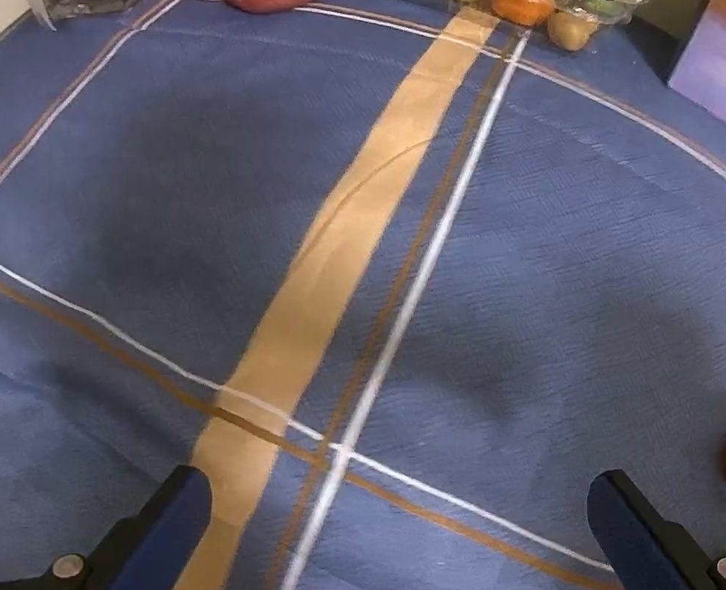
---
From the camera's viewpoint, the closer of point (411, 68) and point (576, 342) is point (576, 342).
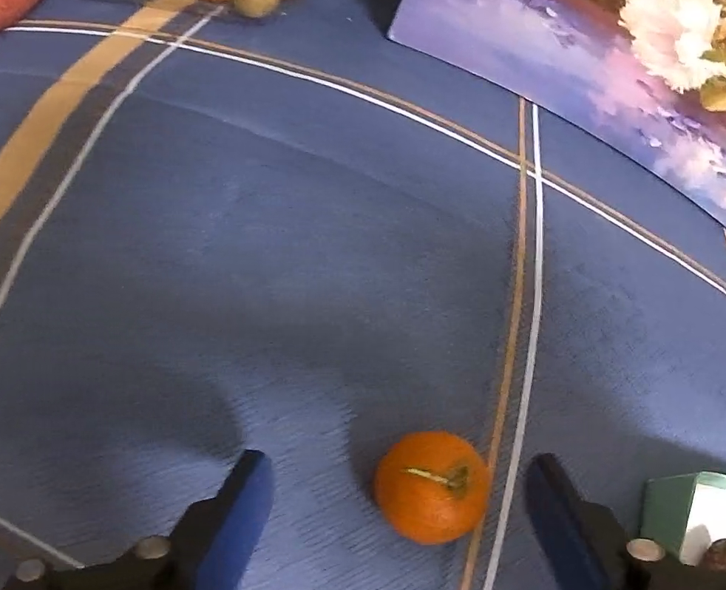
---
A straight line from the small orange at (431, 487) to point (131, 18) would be 27.9 centimeters long.
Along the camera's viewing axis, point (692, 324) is 21.2 centimeters out.
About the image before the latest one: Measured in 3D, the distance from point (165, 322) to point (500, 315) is 12.4 centimeters.
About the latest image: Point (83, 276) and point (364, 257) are 10.6 centimeters apart.
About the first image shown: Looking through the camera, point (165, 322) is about 15.8 centimeters away.
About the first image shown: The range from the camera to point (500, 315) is 16.1 centimeters.
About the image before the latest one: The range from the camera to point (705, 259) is 17.5 centimeters.
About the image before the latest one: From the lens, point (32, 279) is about 16.6 centimeters away.
